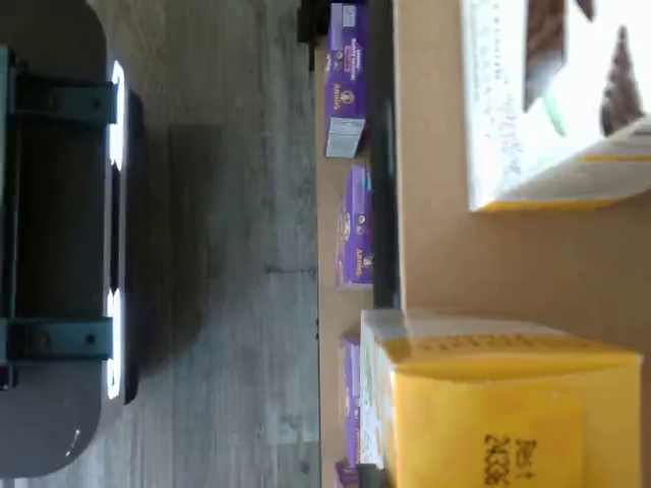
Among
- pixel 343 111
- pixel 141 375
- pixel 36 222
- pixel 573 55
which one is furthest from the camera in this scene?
pixel 141 375

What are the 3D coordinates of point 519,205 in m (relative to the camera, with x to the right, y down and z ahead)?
(0.074, -0.020, 0.247)

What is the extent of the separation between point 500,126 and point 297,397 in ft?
2.648

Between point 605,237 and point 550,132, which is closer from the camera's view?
point 550,132

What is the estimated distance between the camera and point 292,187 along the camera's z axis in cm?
100.0

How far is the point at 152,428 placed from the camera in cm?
95.0

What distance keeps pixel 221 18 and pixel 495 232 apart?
88.3 cm

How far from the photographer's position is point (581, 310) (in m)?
0.261

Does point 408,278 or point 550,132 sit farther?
point 408,278

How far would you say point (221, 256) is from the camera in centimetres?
98.1

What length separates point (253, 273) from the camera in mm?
982

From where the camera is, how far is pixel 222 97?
39.59 inches

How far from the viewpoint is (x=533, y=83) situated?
0.611ft

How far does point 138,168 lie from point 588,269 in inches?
33.41

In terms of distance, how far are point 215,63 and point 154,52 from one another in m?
0.099

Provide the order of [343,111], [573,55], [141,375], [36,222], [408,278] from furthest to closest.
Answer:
[141,375] > [343,111] > [36,222] > [408,278] > [573,55]

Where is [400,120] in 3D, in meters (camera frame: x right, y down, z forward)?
(0.028, -0.058, 0.264)

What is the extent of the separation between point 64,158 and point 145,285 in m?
0.361

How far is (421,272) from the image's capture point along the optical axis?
0.258 metres

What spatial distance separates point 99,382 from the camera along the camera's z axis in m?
0.627

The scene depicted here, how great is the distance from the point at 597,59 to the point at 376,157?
0.164 m

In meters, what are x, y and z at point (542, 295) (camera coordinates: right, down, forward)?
(0.088, 0.017, 0.260)

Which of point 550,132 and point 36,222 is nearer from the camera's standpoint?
point 550,132
